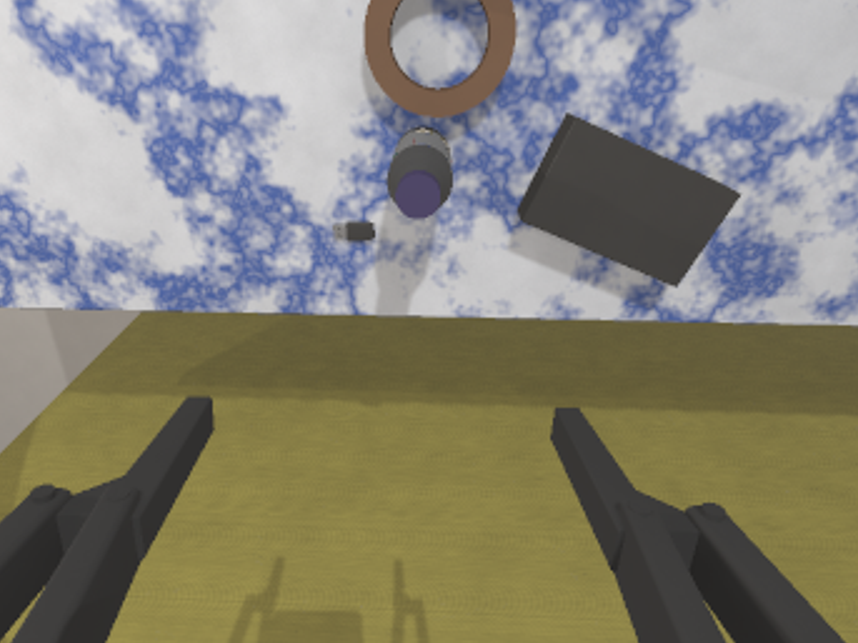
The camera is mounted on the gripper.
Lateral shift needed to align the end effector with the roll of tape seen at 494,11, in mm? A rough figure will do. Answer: 77 mm to the right, more or less.
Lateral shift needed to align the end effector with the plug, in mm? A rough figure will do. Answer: 31 mm to the left, more or less.
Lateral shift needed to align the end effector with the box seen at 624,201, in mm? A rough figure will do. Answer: 190 mm to the right, more or less.
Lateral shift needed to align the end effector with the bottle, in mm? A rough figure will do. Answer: 21 mm to the right, more or less.
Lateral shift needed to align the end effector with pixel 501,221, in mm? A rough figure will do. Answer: 99 mm to the right, more or less.
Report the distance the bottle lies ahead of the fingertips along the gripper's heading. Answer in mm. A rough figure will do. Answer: Roughly 255 mm ahead of the tips.
